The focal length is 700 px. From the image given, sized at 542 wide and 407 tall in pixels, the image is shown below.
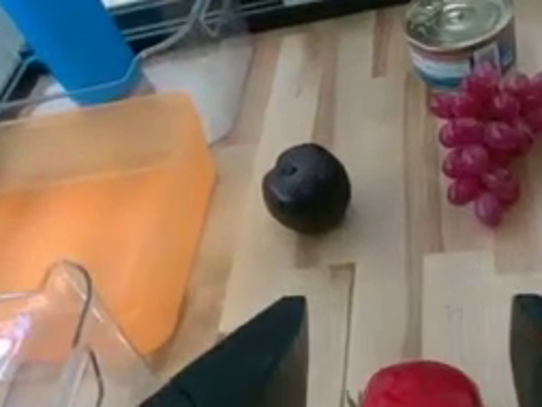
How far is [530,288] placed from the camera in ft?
1.271

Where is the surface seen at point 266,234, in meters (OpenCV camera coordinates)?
(-0.002, 0.022, 0.490)

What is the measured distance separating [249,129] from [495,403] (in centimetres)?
30.8

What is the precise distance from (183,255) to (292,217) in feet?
0.273

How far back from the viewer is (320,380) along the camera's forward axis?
400 millimetres

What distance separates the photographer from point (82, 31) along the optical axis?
0.610m

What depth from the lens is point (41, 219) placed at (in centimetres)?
58.7

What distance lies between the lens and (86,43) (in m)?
0.618

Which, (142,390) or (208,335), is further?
(208,335)

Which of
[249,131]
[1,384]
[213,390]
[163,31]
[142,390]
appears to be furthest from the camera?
[163,31]

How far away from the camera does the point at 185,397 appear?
7.2cm

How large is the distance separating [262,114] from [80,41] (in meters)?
0.171

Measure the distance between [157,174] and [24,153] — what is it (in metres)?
0.113

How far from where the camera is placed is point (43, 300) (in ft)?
1.314

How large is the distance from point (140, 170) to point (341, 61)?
19.2cm

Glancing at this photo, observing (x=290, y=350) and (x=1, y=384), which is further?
(x=1, y=384)

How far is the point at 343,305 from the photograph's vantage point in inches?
16.85

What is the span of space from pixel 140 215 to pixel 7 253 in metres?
0.115

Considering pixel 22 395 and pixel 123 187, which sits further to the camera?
pixel 123 187

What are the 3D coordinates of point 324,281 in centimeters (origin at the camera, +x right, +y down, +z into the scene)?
(3.5, 5.0, 44.5)

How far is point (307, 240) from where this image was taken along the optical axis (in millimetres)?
472

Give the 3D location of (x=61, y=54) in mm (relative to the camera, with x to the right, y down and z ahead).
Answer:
(-178, -128, 618)

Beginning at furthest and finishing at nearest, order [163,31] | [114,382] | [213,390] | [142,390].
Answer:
[163,31]
[142,390]
[114,382]
[213,390]
